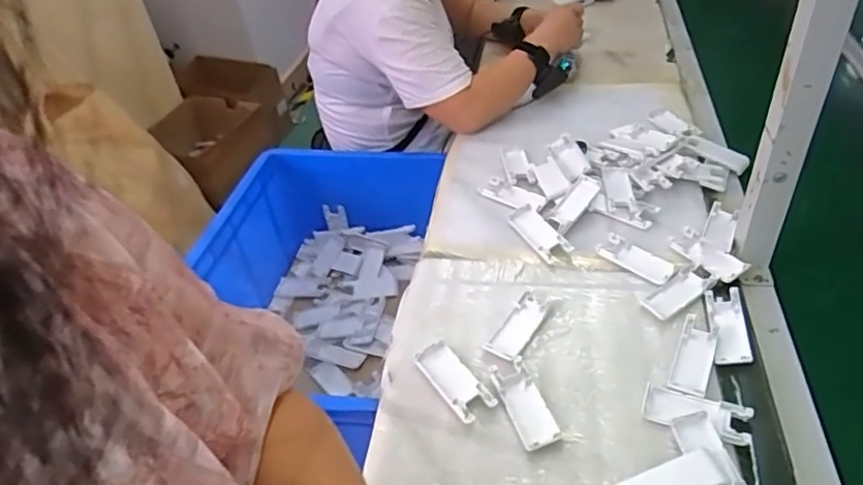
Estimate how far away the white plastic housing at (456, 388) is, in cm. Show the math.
Edge pixels: (419, 352), (475, 419)
Actual size ≈ 9.3 cm
Size in the image = √((475 - 419)² + (419 - 352)²) = 87 px
Focal length ≈ 600 px
Depth = focal length × actual size / size in the image = 600 × 9.3 / 87 = 64.1 cm
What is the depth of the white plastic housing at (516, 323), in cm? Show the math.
Edge pixels: (539, 300), (497, 356)
Actual size ≈ 8.2 cm
Size in the image = √((539 - 497)² + (356 - 300)²) = 70 px
Depth = focal length × actual size / size in the image = 600 × 8.2 / 70 = 70.3 cm
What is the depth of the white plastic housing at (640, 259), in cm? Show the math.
Edge pixels: (603, 242), (670, 278)
Actual size ≈ 10.0 cm
Size in the image = √((670 - 603)² + (278 - 242)²) = 76 px
Depth = focal length × actual size / size in the image = 600 × 10.0 / 76 = 78.9 cm
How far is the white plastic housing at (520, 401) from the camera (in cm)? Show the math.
Edge pixels: (493, 365), (536, 450)
Actual size ≈ 9.9 cm
Size in the image = √((536 - 493)² + (450 - 365)²) = 95 px
Depth = focal length × actual size / size in the image = 600 × 9.9 / 95 = 62.5 cm
